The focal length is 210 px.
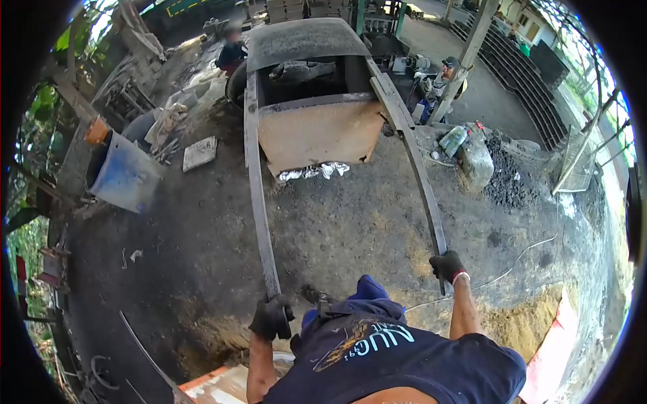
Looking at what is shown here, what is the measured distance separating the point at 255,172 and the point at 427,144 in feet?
5.005

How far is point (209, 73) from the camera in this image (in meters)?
3.029

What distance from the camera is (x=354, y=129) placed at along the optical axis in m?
0.927

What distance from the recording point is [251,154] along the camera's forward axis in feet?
2.061

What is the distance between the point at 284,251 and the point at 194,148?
1.346 meters

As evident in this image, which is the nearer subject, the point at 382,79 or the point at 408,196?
the point at 382,79

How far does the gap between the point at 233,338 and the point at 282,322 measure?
114.7 cm

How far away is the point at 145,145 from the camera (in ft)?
6.956

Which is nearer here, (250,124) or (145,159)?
(250,124)

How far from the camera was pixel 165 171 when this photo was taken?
5.273ft

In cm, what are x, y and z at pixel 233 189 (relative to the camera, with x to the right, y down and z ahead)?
(-73.3, -19.9, 155.2)

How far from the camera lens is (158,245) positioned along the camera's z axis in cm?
140.6

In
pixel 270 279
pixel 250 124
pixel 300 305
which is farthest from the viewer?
pixel 300 305

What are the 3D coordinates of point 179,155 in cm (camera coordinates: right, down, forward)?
(-149.3, -60.4, 169.3)

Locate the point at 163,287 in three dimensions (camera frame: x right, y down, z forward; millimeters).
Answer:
(-1430, 650, 1345)

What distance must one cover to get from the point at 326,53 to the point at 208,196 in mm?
1380

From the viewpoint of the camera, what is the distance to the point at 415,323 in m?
1.299

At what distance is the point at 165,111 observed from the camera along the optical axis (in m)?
1.803

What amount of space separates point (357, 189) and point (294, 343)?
3.969ft

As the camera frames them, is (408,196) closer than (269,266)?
No

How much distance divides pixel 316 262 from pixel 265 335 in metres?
0.955

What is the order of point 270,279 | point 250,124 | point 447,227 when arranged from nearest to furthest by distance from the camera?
point 270,279 → point 250,124 → point 447,227

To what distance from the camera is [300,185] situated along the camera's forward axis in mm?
1524
